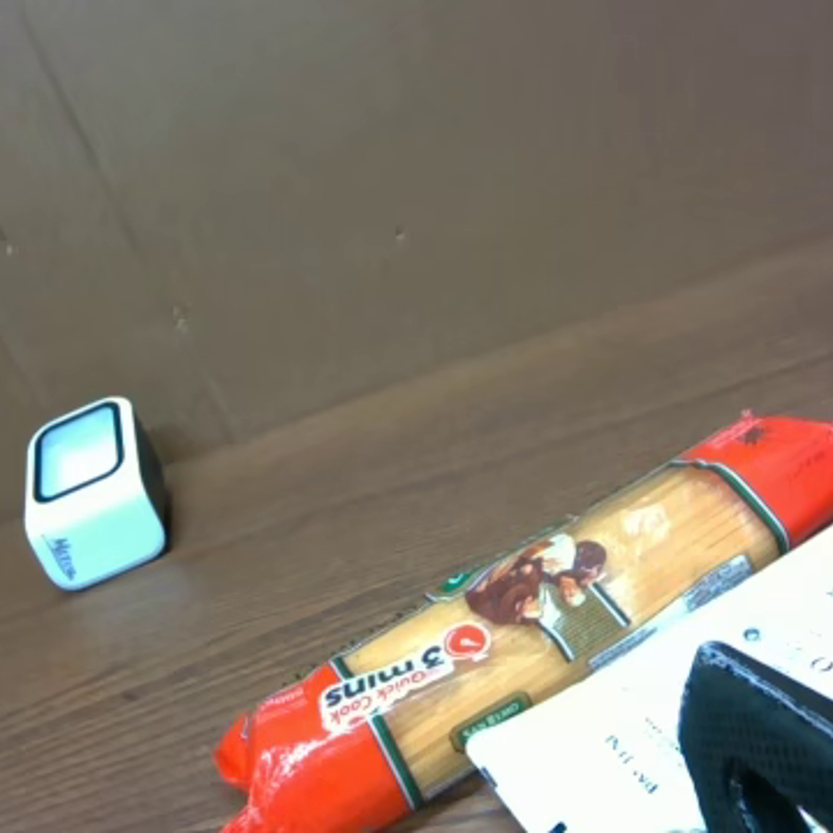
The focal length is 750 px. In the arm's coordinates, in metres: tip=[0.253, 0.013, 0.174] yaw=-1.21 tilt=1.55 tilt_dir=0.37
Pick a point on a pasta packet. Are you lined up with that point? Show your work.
Pasta packet: pixel (345, 750)
Spot straight below the gripper: below the picture
Error right in the picture ≈ -0.050 m
Error up in the picture ≈ 0.125 m
Picture right, in the arm's axes = (cos(yaw), sin(yaw)) = (cos(-1.21), sin(-1.21)) = (0.353, -0.936)
Picture up, in the arm's axes = (-sin(yaw), cos(yaw)) = (0.936, 0.353)
Move = error right · picture right + error up · picture up = -0.050 · (0.353, -0.936) + 0.125 · (0.936, 0.353) = (0.099, 0.091) m
Target = tip + move = (0.253, 0.013) + (0.099, 0.091) = (0.352, 0.104) m
Distance to move = √(0.099² + 0.091²) = 0.134 m
Lined up (within 0.02 m)? 0.134 ≥ 0.02, so no
